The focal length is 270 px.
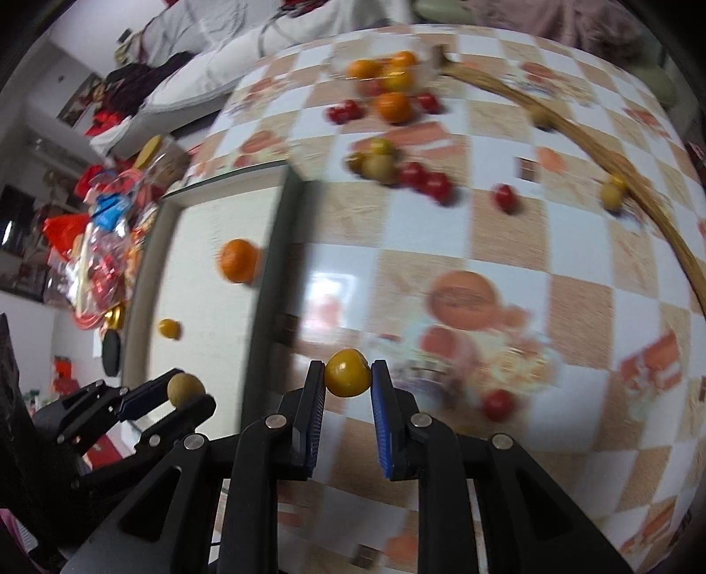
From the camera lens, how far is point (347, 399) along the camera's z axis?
18.8cm

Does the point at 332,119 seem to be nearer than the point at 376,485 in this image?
No

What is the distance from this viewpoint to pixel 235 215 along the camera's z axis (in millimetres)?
263

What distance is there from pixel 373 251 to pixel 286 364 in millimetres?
112

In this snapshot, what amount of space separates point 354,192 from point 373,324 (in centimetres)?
11.7

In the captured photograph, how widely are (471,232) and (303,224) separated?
0.142 m

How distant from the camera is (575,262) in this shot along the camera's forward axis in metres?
0.151

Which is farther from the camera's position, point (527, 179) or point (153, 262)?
point (153, 262)

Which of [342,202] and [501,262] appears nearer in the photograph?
[501,262]

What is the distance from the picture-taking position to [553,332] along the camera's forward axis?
0.149 meters

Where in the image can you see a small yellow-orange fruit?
(347, 373)

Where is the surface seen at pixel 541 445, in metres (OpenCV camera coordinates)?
(0.137, 0.101, 0.134)

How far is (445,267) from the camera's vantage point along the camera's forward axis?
0.608 feet

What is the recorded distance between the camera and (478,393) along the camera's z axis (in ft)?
0.524

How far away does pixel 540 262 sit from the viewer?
16.1cm

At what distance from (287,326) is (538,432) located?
0.210 metres

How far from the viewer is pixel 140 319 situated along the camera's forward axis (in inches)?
10.44

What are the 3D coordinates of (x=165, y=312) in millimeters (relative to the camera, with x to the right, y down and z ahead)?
(-215, 13, 271)
